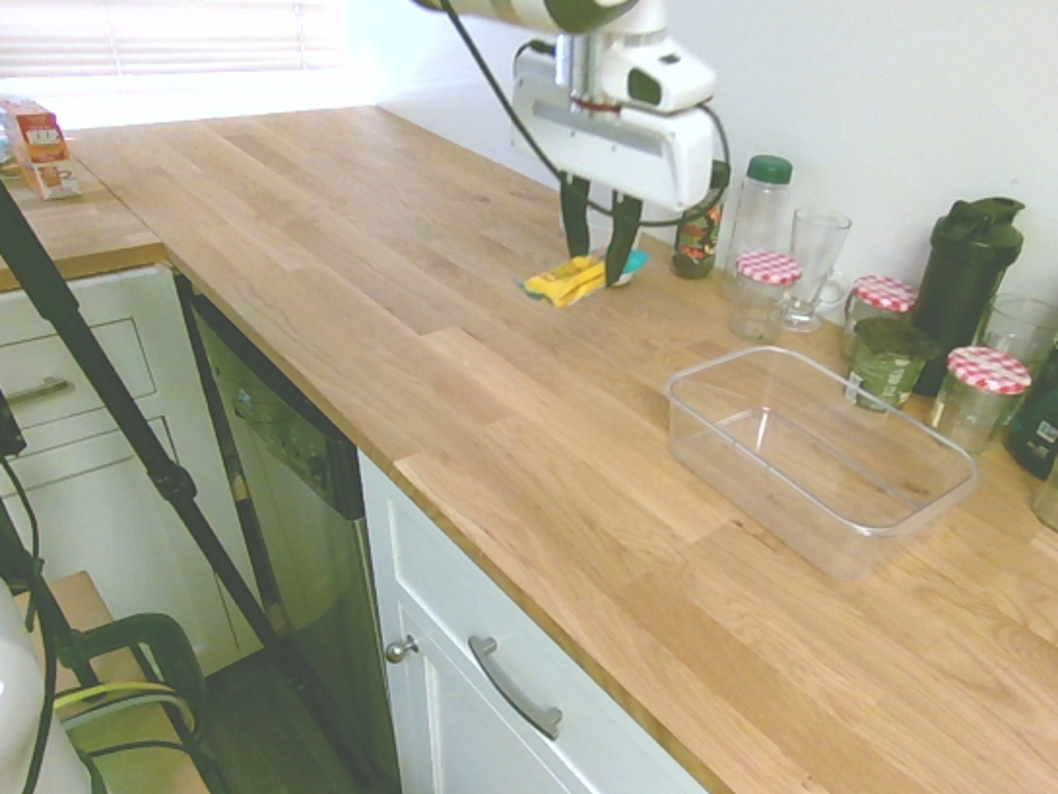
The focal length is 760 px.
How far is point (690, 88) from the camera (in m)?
0.576
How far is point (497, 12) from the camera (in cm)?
52.0
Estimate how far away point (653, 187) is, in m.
0.634
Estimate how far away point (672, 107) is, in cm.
57.3
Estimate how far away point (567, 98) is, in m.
0.644
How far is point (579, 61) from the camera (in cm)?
58.9
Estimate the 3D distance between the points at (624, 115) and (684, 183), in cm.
7.4
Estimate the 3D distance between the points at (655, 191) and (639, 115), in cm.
6.1
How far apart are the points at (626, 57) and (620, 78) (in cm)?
1.5
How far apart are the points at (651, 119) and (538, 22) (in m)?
0.120
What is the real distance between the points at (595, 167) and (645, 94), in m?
0.094
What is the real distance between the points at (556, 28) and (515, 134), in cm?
20.1
